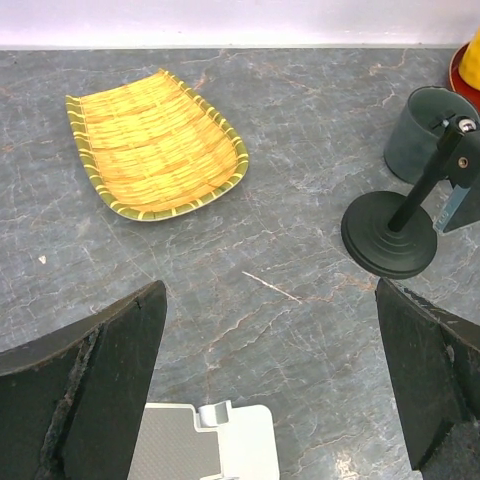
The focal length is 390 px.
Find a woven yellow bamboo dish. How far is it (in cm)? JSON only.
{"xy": [155, 145], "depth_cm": 46.7}
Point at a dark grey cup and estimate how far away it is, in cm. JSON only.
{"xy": [420, 130], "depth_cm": 43.3}
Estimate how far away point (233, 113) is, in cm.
52.2
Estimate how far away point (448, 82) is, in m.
0.616
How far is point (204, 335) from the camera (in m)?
0.374
